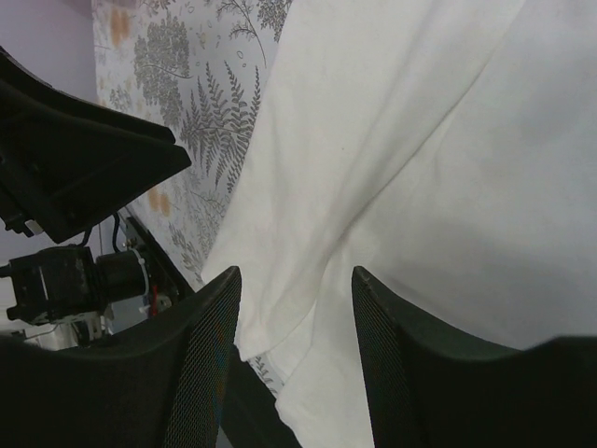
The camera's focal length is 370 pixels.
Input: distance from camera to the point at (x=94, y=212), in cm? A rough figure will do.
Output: 21cm
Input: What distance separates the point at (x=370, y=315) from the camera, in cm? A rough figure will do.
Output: 11cm
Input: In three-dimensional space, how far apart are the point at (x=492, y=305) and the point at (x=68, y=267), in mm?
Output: 423mm
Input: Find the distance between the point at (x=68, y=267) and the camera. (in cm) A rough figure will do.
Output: 40cm
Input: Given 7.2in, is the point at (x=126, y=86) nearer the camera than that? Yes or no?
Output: No
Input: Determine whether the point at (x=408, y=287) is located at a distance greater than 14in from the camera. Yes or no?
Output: No
